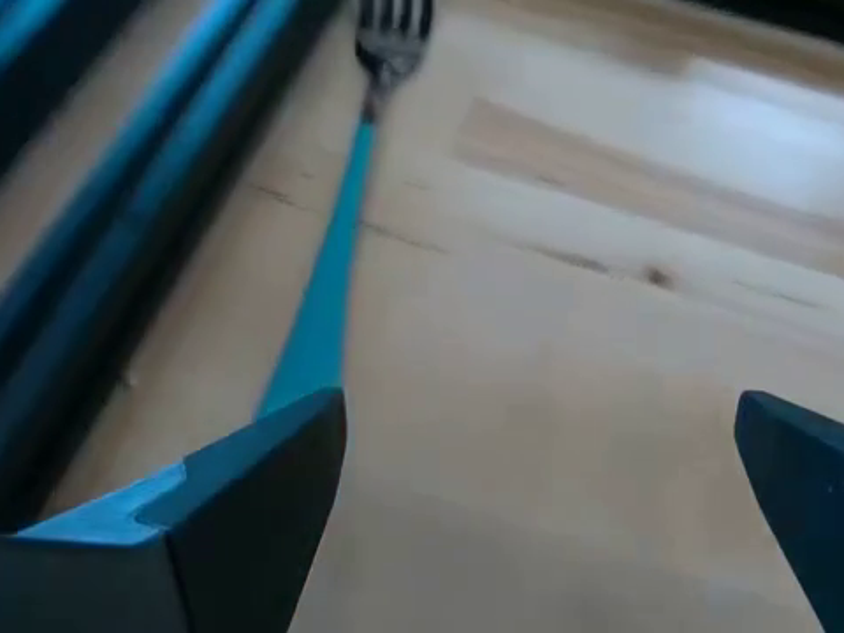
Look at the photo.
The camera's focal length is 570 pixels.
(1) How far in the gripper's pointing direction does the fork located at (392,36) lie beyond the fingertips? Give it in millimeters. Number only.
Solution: 99
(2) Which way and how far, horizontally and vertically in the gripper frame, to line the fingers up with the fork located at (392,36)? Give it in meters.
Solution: 0.044 to the left, then 0.079 up
